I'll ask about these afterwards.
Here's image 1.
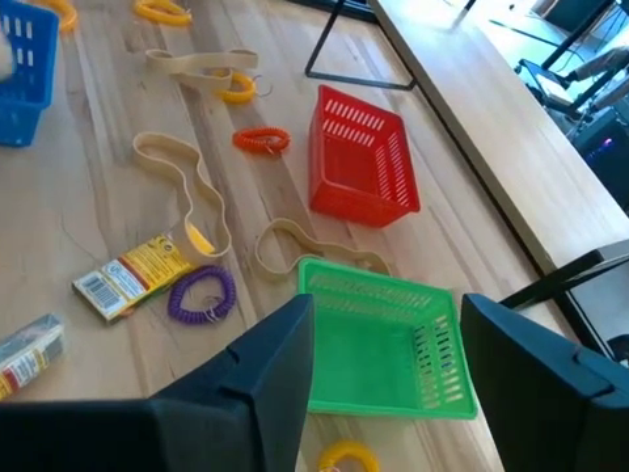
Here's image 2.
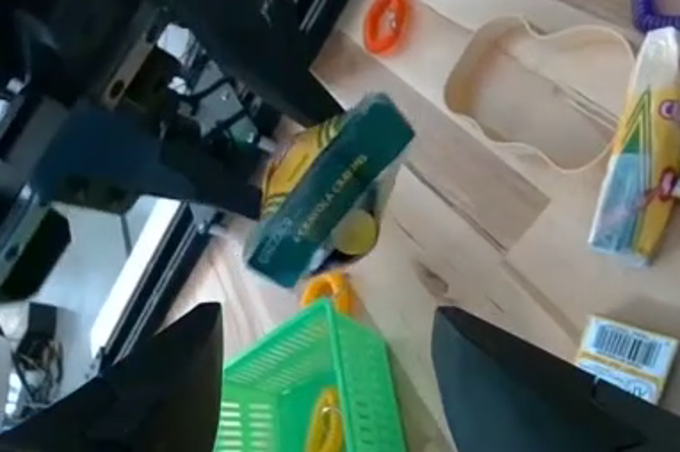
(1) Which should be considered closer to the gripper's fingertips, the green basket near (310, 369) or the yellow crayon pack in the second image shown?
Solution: The yellow crayon pack.
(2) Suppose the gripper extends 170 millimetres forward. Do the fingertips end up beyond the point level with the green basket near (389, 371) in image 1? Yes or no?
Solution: No.
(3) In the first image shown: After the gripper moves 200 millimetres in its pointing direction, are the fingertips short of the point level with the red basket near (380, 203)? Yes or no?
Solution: Yes.
